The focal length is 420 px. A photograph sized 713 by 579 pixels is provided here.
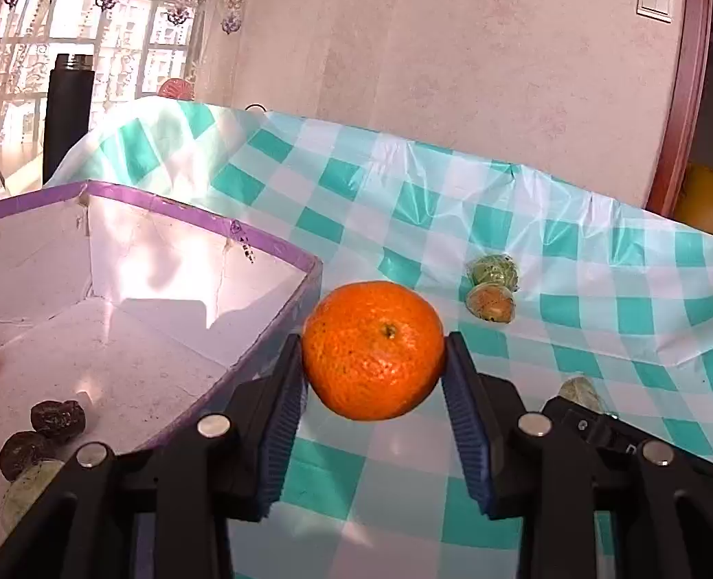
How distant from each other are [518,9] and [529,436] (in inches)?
42.26

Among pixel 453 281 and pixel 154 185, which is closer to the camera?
pixel 154 185

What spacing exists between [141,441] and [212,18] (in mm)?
1201

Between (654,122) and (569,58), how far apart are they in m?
0.248

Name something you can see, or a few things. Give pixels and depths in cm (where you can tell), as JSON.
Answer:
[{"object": "dark bottle", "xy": [66, 113], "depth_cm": 40.1}, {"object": "orange mandarin", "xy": [374, 350], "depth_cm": 10.8}, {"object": "teal-and-white checked tablecloth", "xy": [619, 340], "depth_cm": 46.8}, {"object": "purple-rimmed white box", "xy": [214, 213]}]

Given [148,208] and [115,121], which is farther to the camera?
[115,121]

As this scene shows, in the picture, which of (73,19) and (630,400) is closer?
(630,400)

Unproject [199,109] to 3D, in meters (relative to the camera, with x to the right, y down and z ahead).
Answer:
(-0.184, -0.203, 0.434)

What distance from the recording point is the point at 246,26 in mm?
1010

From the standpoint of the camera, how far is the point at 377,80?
1.075 m

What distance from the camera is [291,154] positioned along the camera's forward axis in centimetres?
57.7

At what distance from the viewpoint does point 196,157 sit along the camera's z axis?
433 mm

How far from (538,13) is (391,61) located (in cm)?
42.9

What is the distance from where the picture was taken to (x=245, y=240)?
0.289 meters

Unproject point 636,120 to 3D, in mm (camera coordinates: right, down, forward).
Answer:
(622, -359, 734)

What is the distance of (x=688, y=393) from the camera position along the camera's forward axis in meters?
0.372

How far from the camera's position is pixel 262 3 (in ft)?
3.144

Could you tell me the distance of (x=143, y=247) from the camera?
32.2cm
